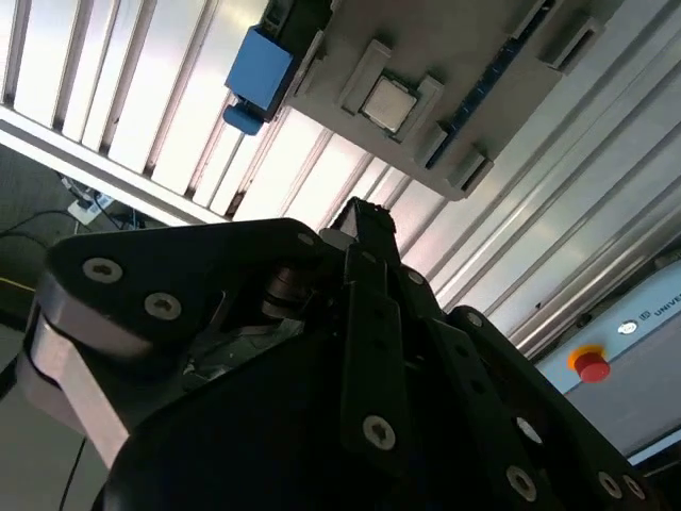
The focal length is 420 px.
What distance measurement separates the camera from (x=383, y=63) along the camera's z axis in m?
0.305

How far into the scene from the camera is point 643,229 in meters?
0.387

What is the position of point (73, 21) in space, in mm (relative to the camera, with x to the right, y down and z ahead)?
(-199, -174, 313)

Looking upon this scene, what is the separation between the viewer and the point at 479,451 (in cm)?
6.9

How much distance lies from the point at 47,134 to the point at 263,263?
1.185 feet

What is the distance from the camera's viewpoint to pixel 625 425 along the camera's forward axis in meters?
0.480

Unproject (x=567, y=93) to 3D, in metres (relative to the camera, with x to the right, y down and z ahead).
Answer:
(0.179, -0.125, 0.326)

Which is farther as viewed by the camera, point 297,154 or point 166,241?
point 297,154

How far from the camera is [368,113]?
0.326m

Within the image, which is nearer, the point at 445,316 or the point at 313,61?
the point at 445,316

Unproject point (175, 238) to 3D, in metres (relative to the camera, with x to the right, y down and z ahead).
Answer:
(-0.035, -0.003, 0.091)

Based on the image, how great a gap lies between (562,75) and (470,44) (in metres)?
0.078

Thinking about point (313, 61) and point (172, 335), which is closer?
point (172, 335)

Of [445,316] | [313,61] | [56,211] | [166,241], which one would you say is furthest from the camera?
[56,211]

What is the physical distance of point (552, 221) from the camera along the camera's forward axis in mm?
386

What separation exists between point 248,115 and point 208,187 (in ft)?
0.686

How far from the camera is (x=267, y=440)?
0.207 feet

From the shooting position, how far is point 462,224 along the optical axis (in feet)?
1.283

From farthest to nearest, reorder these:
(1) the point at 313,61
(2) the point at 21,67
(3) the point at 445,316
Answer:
(2) the point at 21,67 > (1) the point at 313,61 > (3) the point at 445,316

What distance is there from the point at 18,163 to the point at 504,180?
1421mm

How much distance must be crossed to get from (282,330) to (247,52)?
12.4 cm

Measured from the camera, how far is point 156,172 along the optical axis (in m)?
0.373

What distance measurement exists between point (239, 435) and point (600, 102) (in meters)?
0.376
